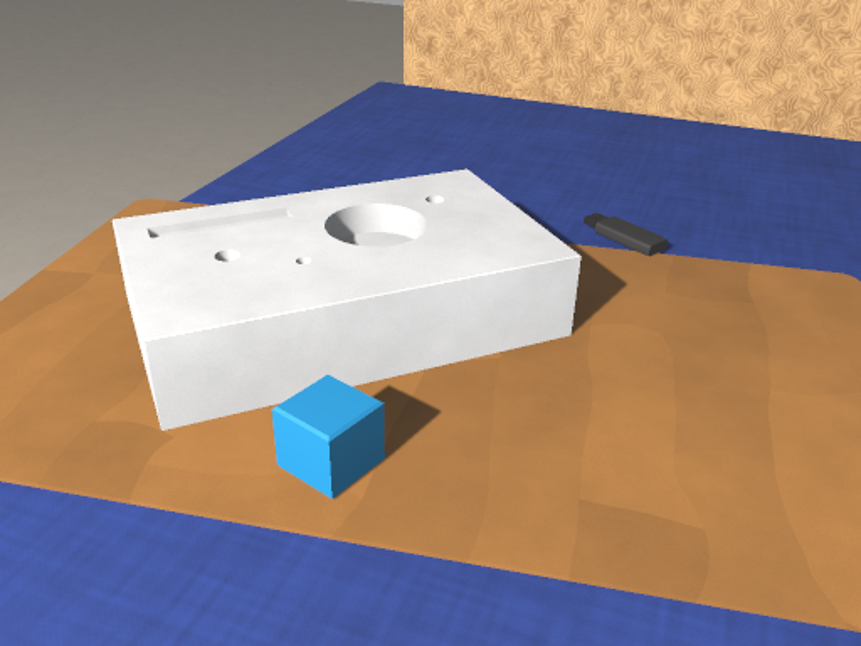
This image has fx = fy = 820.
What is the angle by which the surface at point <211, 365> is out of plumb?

about 0 deg

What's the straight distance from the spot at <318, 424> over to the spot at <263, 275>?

about 9.3 cm

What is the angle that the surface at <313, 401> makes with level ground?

about 0 deg

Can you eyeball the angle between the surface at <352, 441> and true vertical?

about 0 deg

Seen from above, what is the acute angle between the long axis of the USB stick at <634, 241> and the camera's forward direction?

about 39 deg

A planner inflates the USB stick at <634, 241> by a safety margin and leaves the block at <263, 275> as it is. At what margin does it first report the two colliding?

about 7.7 cm

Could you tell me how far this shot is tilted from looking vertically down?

about 59 deg

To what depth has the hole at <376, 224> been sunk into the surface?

about 1.6 cm

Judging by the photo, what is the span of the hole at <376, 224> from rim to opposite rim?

about 5.1 cm

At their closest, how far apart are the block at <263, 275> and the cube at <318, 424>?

about 2.6 cm

